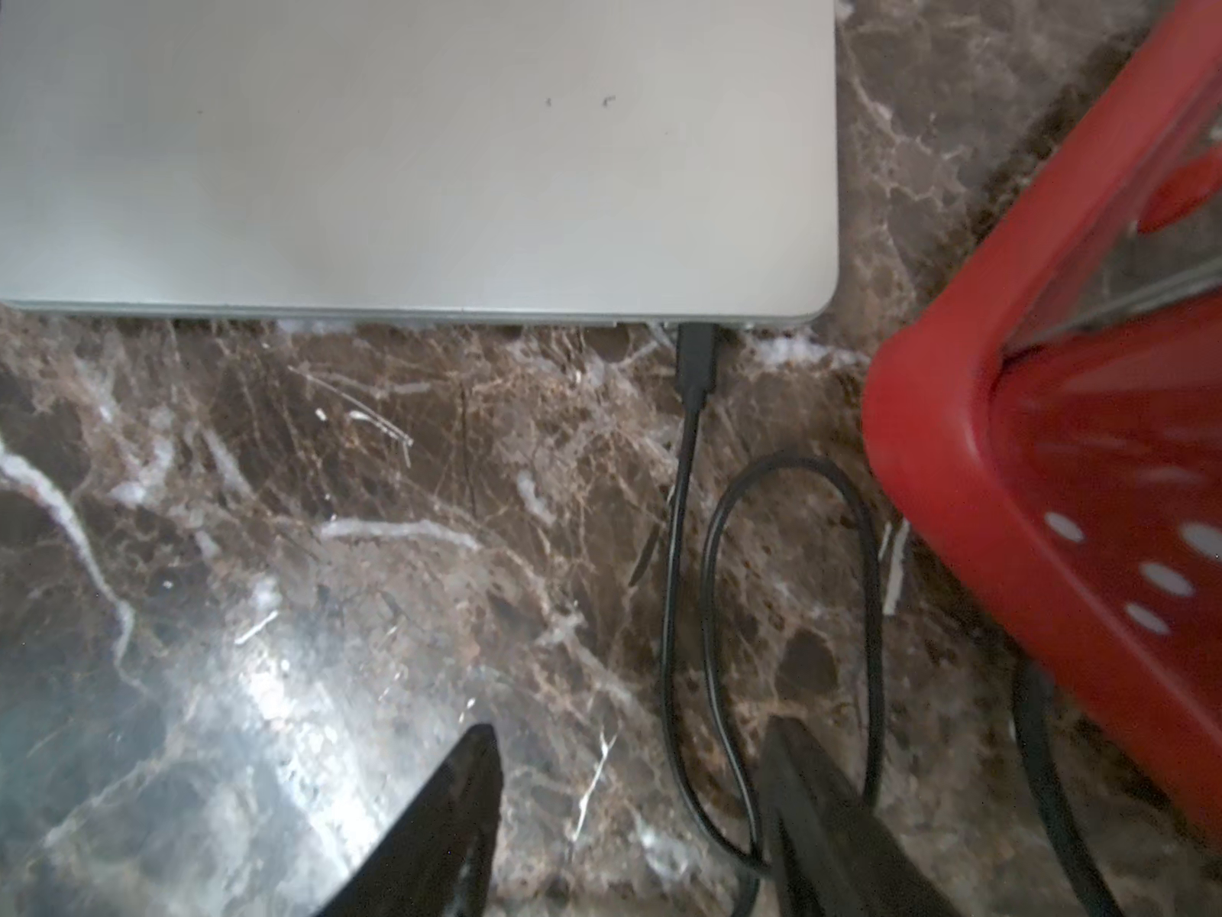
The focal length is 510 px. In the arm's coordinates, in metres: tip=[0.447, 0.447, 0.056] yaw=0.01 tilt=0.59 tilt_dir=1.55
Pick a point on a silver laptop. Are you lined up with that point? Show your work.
Silver laptop: pixel (471, 160)
Where the gripper would land: (633, 686)
Error right in the picture ≈ -0.042 m
Error up in the picture ≈ 0.121 m
Picture right, in the arm's axes = (cos(yaw), sin(yaw)) = (cos(0.01), sin(0.01)) = (1.000, 0.010)
Picture up, in the arm's axes = (-sin(yaw), cos(yaw)) = (-0.010, 1.000)
Move = error right × picture right + error up × picture up = -0.042 × (1.000, 0.010) + 0.121 × (-0.010, 1.000) = (-0.043, 0.121) m
New position = tip + move = (0.447, 0.447) + (-0.043, 0.121) = (0.404, 0.568) m
Length of the move = √((-0.043)² + 0.121²) = 0.128 m
Lined up (within 0.02 m)? 0.128 ≥ 0.02, so no
